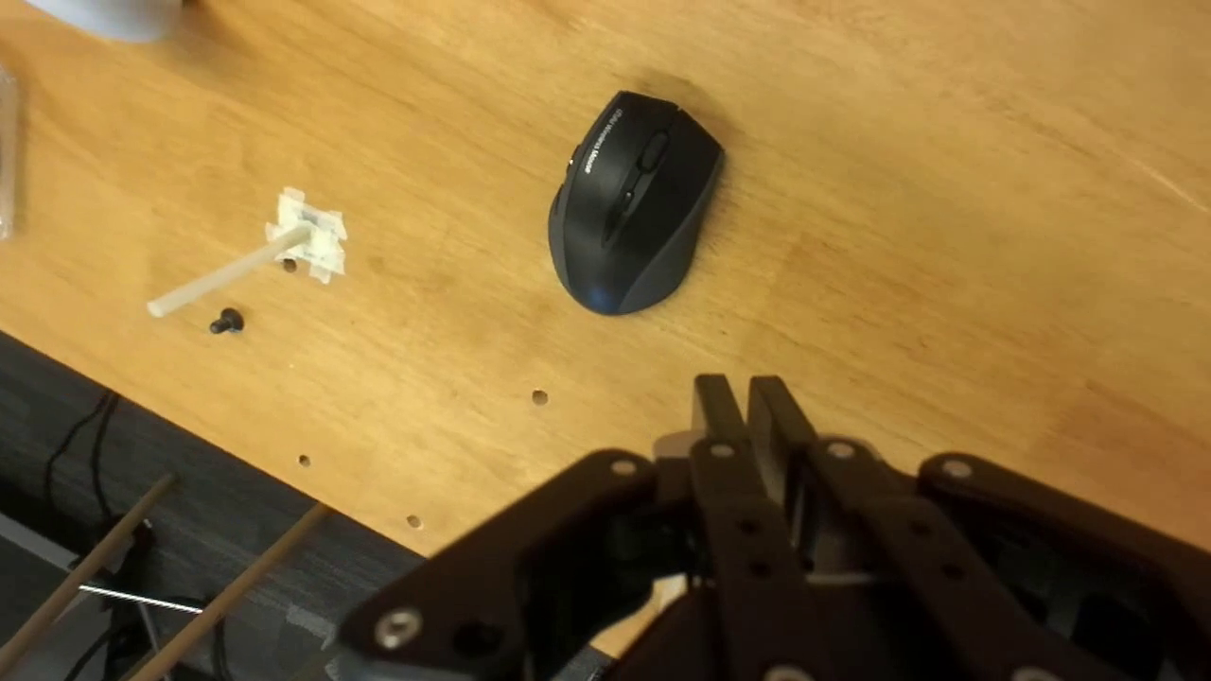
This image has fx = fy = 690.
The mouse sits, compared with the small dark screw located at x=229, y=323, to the right in the photo.
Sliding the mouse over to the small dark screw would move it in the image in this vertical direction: down.
